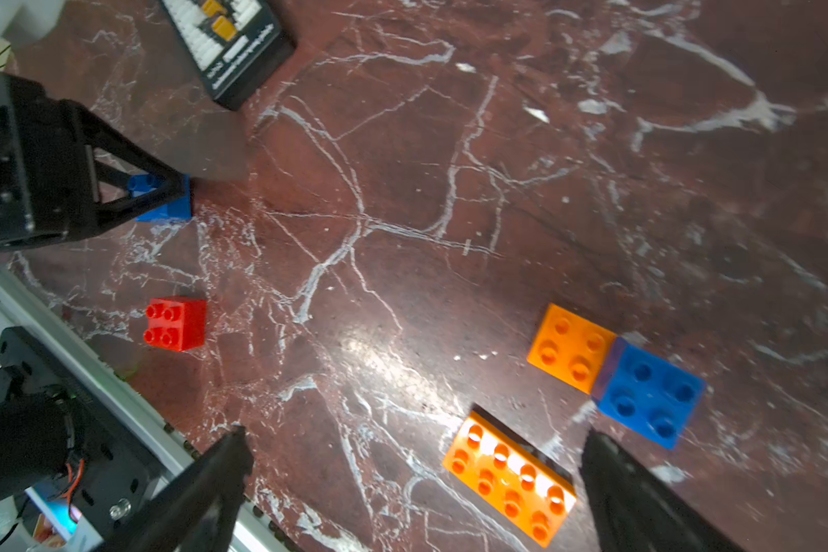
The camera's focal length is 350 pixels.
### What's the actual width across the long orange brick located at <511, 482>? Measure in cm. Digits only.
3

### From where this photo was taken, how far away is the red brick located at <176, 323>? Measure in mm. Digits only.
239

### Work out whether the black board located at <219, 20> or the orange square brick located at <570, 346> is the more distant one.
black board

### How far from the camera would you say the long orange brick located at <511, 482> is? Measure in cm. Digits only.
19

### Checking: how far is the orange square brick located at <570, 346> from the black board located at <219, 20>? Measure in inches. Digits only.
11

